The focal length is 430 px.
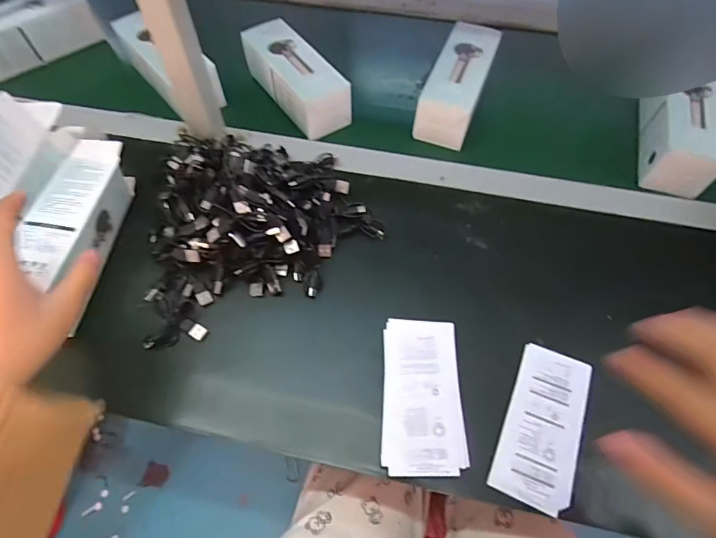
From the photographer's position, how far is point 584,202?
0.47 m

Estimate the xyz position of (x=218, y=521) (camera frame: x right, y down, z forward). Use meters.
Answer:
(-0.317, 0.573, 0.987)

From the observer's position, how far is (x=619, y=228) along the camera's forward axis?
18.00 inches

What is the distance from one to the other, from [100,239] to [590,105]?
0.63m

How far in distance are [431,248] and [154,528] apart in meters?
0.95

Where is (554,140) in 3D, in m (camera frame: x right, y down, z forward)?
(0.286, -0.187, 0.633)

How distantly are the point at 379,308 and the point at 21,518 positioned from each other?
29.0 cm

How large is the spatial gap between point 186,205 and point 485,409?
345mm

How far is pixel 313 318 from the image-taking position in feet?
1.36

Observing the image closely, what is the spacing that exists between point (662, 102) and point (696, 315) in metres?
0.36

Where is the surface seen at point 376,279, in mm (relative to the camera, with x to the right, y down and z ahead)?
(18, 10, 425)

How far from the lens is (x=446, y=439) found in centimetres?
35.1

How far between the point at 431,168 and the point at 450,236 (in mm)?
98

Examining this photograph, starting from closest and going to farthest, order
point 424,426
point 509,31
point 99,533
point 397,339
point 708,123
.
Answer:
1. point 424,426
2. point 397,339
3. point 708,123
4. point 509,31
5. point 99,533

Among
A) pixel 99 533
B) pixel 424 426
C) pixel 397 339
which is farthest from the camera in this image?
pixel 99 533

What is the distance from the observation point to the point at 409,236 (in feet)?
1.50

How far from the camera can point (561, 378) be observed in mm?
381

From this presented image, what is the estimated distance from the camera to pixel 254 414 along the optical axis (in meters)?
0.38

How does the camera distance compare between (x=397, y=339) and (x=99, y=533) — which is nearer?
(x=397, y=339)

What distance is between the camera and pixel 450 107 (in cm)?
48.6

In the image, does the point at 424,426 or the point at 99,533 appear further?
the point at 99,533

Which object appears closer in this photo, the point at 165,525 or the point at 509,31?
the point at 509,31

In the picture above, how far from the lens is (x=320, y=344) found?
0.40 meters
